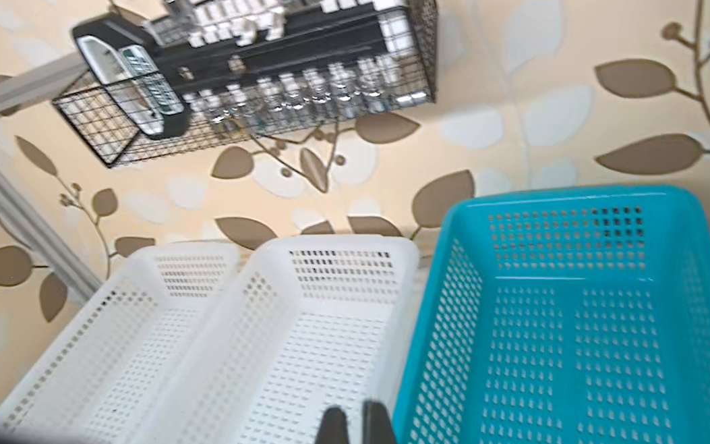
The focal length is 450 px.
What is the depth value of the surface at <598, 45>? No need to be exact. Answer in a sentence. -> The estimated depth of the surface at <598, 45> from the camera is 47 cm.
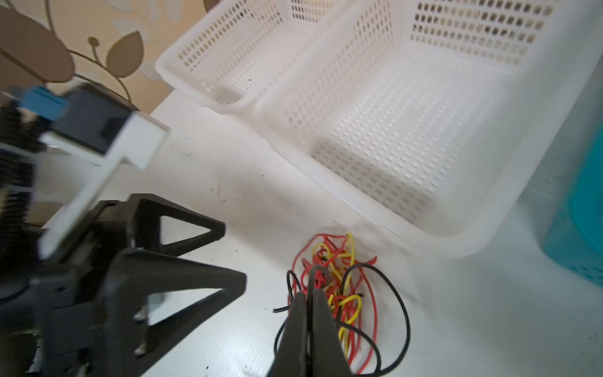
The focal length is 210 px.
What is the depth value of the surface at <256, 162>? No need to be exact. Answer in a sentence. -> The estimated depth of the surface at <256, 162> from the camera is 36 cm.
